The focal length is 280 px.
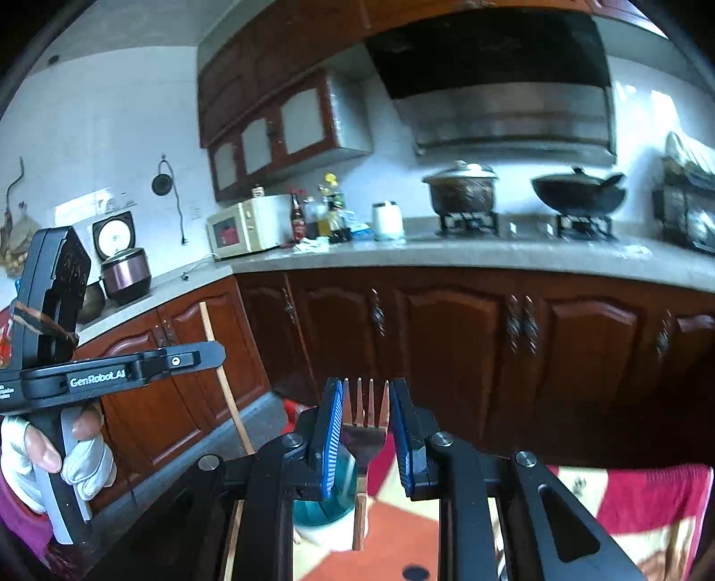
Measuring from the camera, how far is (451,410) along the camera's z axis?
0.829 m

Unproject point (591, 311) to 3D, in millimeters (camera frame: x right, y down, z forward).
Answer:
(544, -14, 477)

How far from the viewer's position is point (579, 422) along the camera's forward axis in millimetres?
572

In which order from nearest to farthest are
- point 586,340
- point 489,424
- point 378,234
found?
point 586,340, point 489,424, point 378,234

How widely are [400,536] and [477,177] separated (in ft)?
2.789

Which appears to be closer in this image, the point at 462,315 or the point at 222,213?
the point at 462,315

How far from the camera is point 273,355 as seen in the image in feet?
4.221

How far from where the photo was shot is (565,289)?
503mm

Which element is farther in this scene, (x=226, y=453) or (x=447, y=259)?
(x=226, y=453)

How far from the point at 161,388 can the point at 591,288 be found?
1516mm

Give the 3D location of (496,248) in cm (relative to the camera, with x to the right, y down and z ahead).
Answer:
(30.7, -15.5, 55.2)

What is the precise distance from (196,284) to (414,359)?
95.2cm

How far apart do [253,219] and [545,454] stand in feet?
5.298

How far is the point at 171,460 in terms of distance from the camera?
3.143 ft

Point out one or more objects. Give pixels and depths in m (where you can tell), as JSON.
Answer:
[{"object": "lidded pot", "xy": [462, 190], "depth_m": 0.702}, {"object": "metal fork", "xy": [365, 429], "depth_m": 0.124}, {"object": "dark red cabinet run", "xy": [447, 339], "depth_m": 0.742}, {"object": "microwave", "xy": [246, 228], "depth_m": 1.311}, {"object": "teal cup", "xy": [332, 511], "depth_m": 0.281}, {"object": "dish rack", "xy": [688, 214]}]

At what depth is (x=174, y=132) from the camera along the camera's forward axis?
1181mm

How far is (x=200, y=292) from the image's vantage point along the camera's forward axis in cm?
107.8

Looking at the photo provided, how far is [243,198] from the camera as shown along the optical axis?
158.6cm
